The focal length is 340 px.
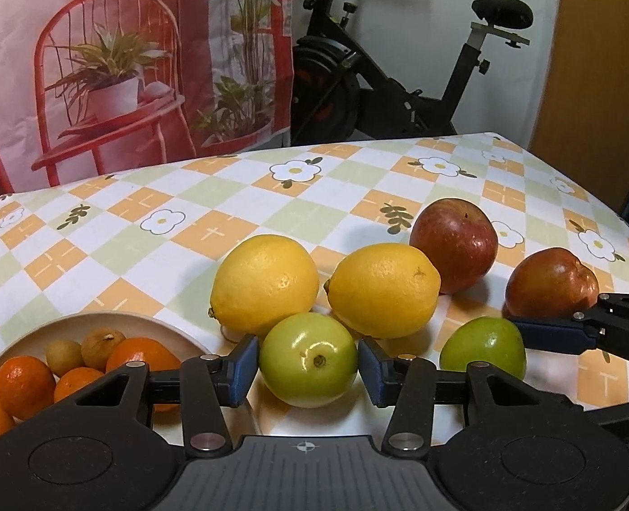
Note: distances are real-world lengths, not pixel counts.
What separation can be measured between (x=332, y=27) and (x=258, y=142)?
533 mm

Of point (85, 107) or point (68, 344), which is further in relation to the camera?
point (85, 107)

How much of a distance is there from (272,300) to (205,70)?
3.009 feet

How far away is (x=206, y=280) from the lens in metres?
0.235

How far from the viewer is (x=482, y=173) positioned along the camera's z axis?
388mm

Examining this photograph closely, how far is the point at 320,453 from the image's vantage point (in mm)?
54

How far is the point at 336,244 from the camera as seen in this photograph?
0.269 m

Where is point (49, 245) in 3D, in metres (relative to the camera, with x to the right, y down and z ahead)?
(-0.263, -0.011, 0.260)

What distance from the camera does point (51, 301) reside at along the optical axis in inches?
8.16

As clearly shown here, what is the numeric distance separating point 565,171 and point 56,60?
47.27 inches

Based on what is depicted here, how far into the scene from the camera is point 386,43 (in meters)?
1.225

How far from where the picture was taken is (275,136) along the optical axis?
49.33 inches

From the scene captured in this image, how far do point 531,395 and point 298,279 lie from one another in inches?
5.14

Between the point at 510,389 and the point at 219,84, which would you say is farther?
the point at 219,84

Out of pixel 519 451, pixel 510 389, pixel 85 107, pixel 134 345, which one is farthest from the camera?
pixel 85 107

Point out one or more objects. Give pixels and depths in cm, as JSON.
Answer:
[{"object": "tabletop", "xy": [206, 238], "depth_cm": 27.3}]

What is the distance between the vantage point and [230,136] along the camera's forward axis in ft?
3.402

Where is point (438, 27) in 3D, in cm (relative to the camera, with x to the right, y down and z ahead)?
(50.3, -92.0, 106.8)
